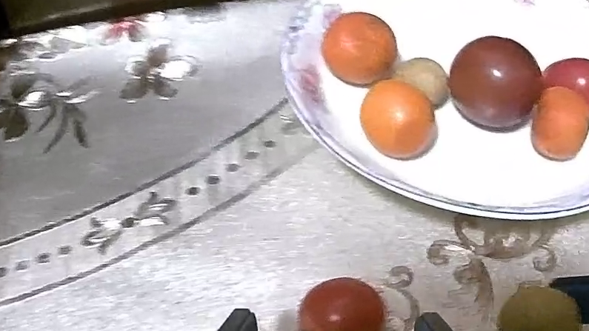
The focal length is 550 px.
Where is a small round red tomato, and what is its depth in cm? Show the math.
Position in the image: (340, 319)
Opposite edges: (298, 323), (384, 323)
Size in the image = 384 − 298 = 86 px
Physical size ≈ 2.9 cm
Distance = focal length × physical size / size in the image = 550 × 2.9 / 86 = 18.5 cm
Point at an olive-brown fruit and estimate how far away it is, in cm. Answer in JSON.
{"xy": [538, 312], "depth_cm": 16.7}
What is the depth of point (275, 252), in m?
0.216
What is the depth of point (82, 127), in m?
0.257
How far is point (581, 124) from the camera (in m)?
0.220
